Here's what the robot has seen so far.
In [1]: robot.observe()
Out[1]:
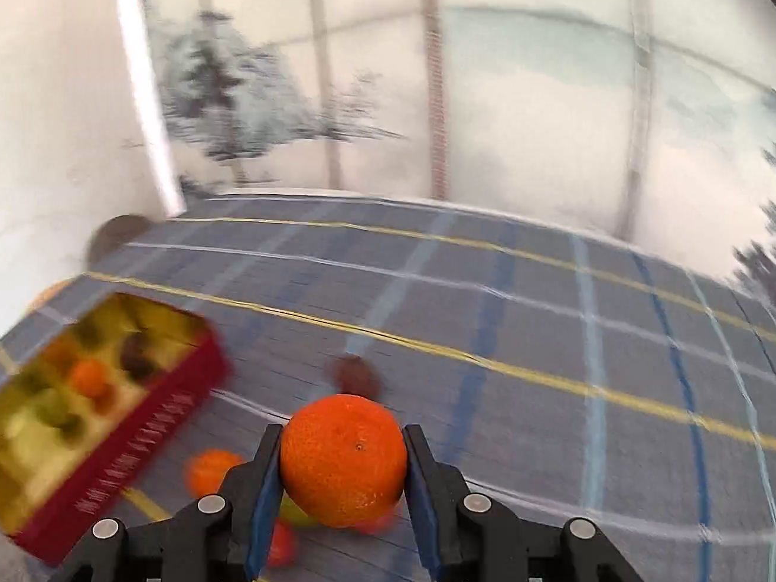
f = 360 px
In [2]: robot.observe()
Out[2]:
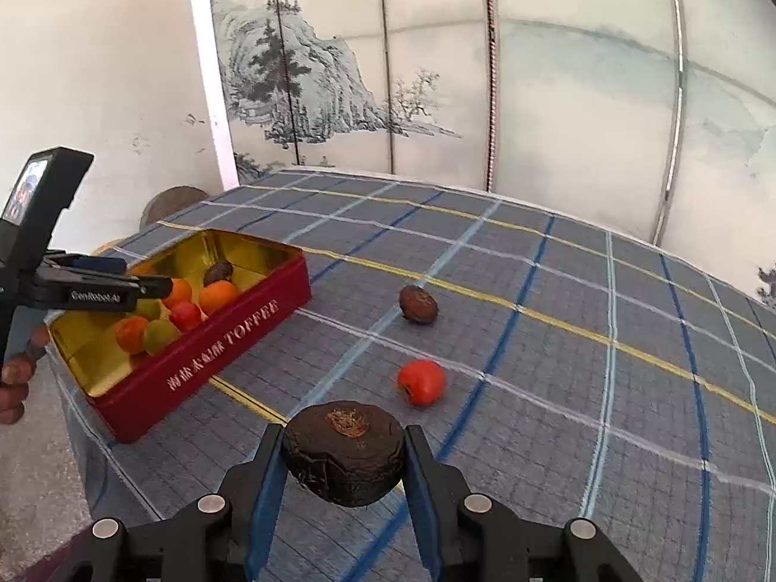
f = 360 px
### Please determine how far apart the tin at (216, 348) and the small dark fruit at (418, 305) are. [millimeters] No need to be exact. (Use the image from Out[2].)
172

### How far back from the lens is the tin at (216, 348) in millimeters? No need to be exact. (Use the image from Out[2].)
280

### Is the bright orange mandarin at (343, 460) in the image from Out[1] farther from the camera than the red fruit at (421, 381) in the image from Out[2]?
Nope

